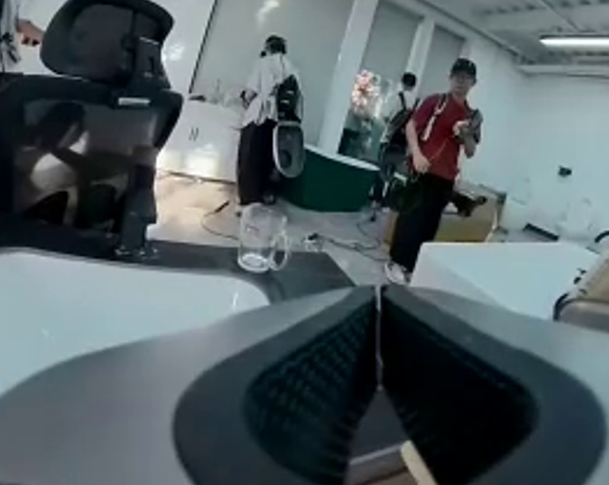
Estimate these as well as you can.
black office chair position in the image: (89, 117)
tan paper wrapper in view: Nope.
